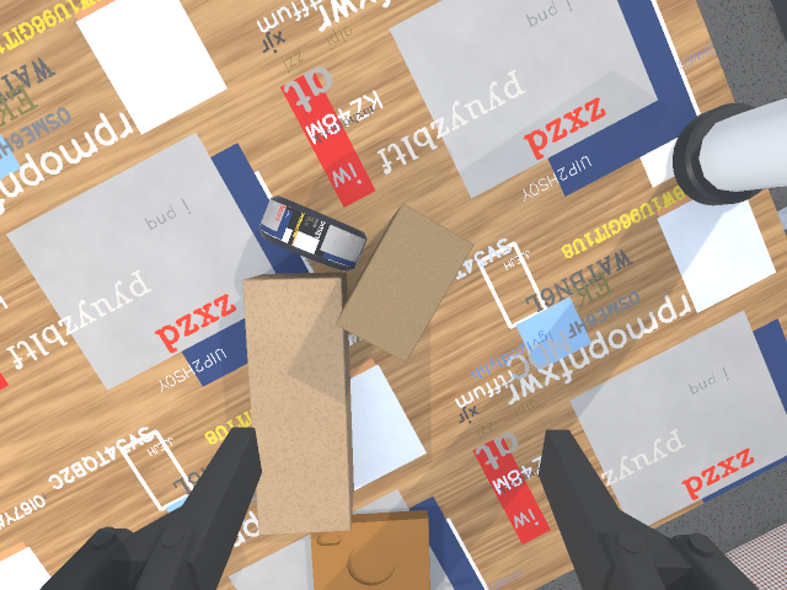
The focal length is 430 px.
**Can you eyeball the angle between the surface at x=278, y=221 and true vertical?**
56 deg.

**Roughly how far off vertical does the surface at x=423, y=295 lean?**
90 deg.

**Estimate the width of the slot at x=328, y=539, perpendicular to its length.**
12 mm.

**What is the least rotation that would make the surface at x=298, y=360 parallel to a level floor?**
0 deg.

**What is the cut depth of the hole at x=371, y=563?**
3 mm.

